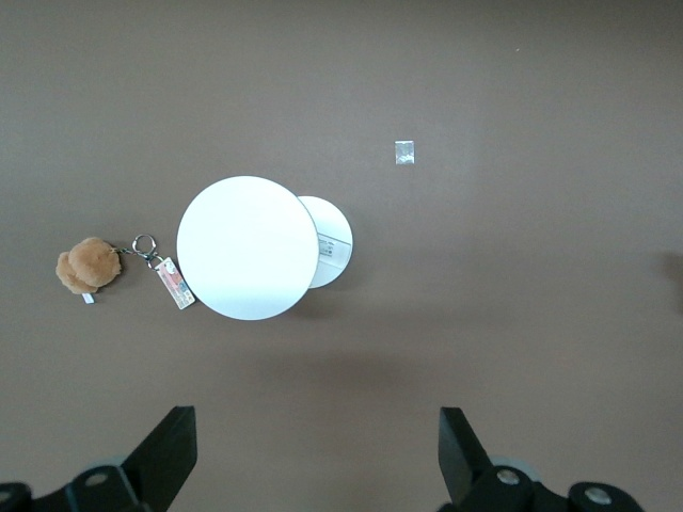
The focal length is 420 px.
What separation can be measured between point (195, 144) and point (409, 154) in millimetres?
283

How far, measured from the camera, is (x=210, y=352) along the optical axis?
575 millimetres

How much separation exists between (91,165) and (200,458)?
1.426ft

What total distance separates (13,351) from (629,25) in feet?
3.068

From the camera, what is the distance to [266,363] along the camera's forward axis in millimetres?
574

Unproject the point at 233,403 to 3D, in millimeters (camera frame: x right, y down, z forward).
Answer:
(-157, 202, 581)

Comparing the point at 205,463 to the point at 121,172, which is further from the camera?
the point at 205,463

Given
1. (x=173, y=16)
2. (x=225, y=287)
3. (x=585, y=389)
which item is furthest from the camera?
(x=585, y=389)

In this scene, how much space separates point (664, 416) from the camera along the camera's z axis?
1.869ft

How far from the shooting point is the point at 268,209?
1.089 ft

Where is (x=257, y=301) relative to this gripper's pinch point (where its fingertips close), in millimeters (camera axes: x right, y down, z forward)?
(-61, -29, 176)

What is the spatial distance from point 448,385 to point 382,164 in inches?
12.41

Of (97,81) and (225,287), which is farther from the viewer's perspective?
(97,81)

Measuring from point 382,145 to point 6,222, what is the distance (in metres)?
0.522

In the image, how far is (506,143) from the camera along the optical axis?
53.9cm

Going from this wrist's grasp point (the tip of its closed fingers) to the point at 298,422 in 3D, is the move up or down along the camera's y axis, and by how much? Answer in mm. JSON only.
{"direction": "down", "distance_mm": 167}

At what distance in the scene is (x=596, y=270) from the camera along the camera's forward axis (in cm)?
55.2

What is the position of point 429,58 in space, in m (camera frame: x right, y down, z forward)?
(0.109, -0.262, 0.531)

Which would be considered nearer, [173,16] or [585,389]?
[173,16]

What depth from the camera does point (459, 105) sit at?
1.758ft

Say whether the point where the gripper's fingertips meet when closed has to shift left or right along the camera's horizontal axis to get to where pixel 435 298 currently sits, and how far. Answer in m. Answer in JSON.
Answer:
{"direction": "right", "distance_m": 0.134}

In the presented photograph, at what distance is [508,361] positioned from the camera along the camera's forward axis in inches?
22.32

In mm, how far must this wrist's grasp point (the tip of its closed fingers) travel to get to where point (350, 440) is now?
460

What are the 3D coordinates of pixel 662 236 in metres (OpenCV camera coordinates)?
(0.423, -0.033, 0.546)

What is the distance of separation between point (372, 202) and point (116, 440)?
1.634 ft

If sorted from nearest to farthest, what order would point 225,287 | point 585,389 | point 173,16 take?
point 225,287 → point 173,16 → point 585,389

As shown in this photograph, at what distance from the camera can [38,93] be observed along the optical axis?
0.544 metres
